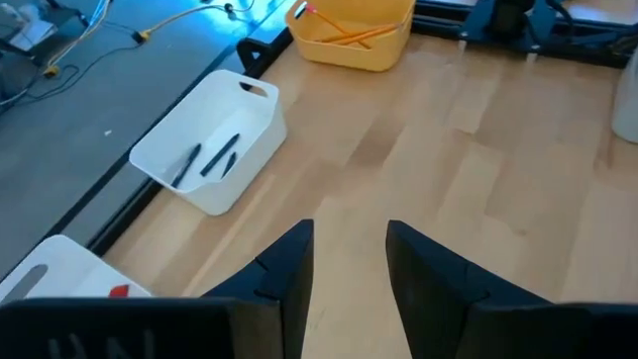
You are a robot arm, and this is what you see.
What's the distance to point (92, 210) from the camera position? Reply in plain English. -> 162.9 centimeters, roughly.
Which is nearer to us in this shot, point (398, 261) or point (10, 186)? Reply in plain English. -> Should be point (398, 261).
Find the depth of point (199, 96). Reply in plain English. -> 50.5 centimeters from the camera.
Please report the distance between the lens and point (47, 13). Reply in plain English. -> The depth is 256.1 centimeters.
Please give distance of point (533, 265) from point (398, 261). Reply in plain English. -> It's about 34.0 centimeters.
